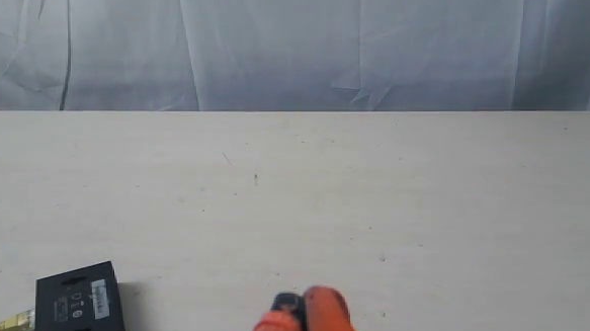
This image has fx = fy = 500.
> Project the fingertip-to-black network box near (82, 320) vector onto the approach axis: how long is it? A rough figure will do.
176 millimeters
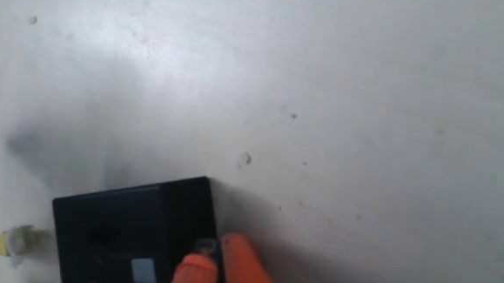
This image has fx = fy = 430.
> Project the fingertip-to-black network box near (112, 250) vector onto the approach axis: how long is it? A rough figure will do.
8 millimeters
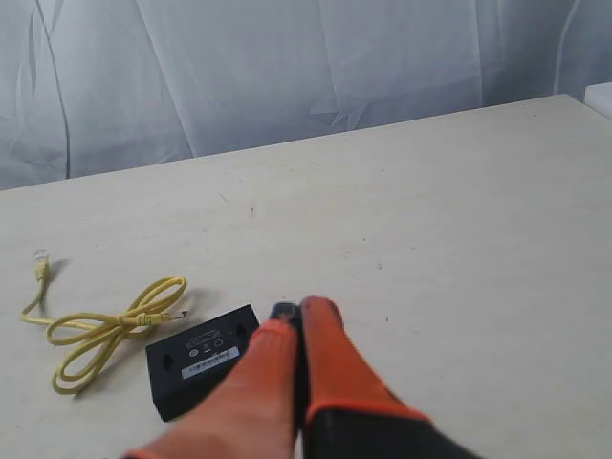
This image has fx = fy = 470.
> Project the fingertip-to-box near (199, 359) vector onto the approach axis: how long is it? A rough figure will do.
169 millimeters
